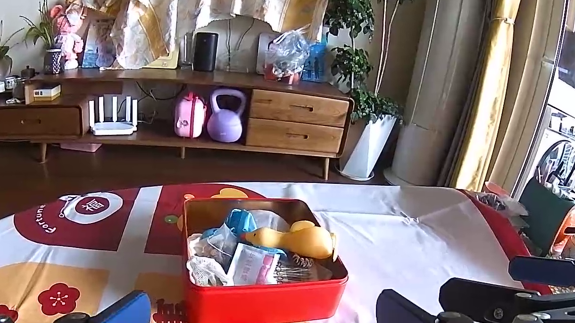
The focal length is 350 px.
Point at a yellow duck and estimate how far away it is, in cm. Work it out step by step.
Position in the image: (308, 240)
Opposite edges: (260, 228), (336, 245)
Apparent size = √((336 - 260)² + (245 - 228)²) = 78 px
Real size ≈ 9.5 cm
Distance from the camera = focal length × real size / apparent size = 350 × 9.5 / 78 = 42.6 cm
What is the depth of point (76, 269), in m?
0.415
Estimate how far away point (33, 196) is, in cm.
139.1
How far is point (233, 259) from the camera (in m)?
0.392
